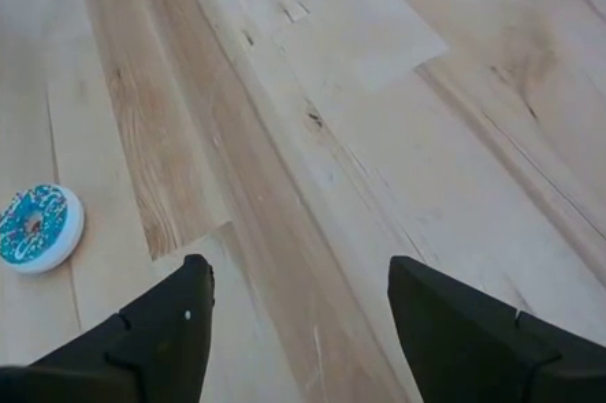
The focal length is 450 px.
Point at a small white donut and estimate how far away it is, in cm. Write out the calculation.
Pixel: (37, 232)
Endpoints: (8, 266), (70, 192)
Size in the image = sqrt((70 - 8)**2 + (266 - 192)**2) = 97 px
Actual size ~ 4.7 cm
Depth = focal length * actual size / size in the image = 450 * 4.7 / 97 = 21.8 cm
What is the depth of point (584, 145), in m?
0.172
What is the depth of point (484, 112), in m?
0.191
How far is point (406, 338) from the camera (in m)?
0.097
